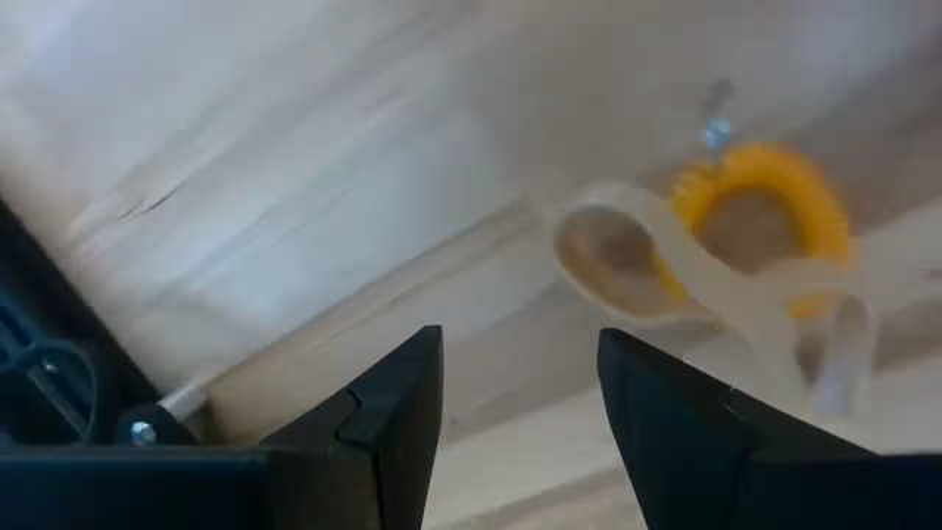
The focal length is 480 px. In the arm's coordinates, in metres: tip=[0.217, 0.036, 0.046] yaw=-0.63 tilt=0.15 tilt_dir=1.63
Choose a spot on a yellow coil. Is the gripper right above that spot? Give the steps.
Yellow coil: pixel (763, 168)
Spot straight below the gripper: (520, 294)
Error right in the picture: about 0.064 m
Error up in the picture: about 0.041 m
Picture right, in the arm's axes = (cos(yaw), sin(yaw)) = (cos(-0.63), sin(-0.63)) = (0.808, -0.589)
Picture up, in the arm's axes = (-sin(yaw), cos(yaw)) = (0.589, 0.808)
Move = error right * picture right + error up * picture up = 0.064 * (0.808, -0.589) + 0.041 * (0.589, 0.808) = (0.076, -0.005) m
Goal = tip + move = (0.217, 0.036) + (0.076, -0.005) = (0.293, 0.031) m
Distance to move = sqrt(0.076^2 + (-0.005)^2) = 0.076 m
Lined up (within 0.02 m)? 0.076 >= 0.02, so no
